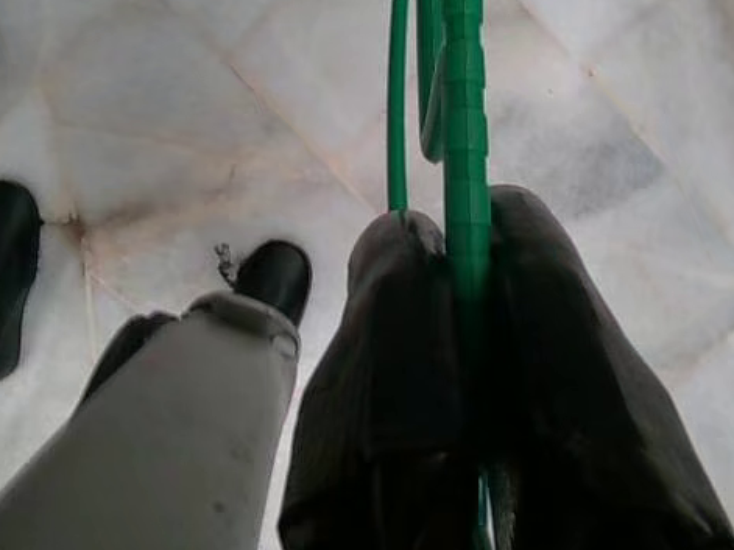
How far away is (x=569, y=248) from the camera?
74 millimetres

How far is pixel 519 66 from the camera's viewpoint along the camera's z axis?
1.979 ft

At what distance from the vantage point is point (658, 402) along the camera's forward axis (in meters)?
0.06

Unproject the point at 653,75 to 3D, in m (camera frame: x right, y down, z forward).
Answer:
(0.290, -0.202, 0.617)

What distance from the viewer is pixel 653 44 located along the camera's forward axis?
2.007ft

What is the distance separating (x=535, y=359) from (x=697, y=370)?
706 millimetres

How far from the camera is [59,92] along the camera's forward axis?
58.2cm

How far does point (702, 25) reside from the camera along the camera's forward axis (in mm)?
613

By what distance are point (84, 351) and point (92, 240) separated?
4.39 inches

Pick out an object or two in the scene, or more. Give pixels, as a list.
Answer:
- green hanger (458, 36)

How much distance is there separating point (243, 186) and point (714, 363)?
0.53 meters

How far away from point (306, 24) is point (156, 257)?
0.877 ft

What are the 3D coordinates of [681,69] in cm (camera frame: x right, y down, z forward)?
(32.1, -21.0, 61.9)

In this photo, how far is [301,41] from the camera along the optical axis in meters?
0.59

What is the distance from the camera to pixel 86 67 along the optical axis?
58.0cm
